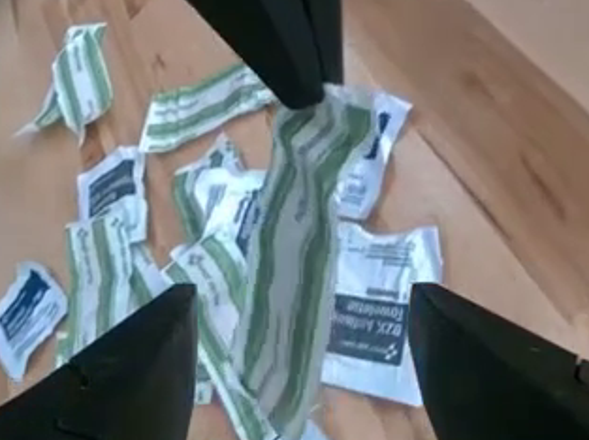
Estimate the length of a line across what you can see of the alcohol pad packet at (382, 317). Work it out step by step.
Physical size ≈ 5.3 cm
Opposite edges: (374, 395), (391, 234)
Size in pixels = √((391 - 374)² + (395 - 234)²) = 162 px
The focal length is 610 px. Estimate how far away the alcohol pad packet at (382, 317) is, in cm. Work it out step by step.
Distance from the camera = focal length × physical size / size in pixels = 610 × 5.3 / 162 = 20.0 cm
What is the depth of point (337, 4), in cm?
12.9
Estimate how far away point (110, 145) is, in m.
0.323
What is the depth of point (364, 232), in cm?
21.6
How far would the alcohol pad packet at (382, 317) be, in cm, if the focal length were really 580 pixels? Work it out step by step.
Distance from the camera = focal length × physical size / size in pixels = 580 × 5.3 / 162 = 19.0 cm
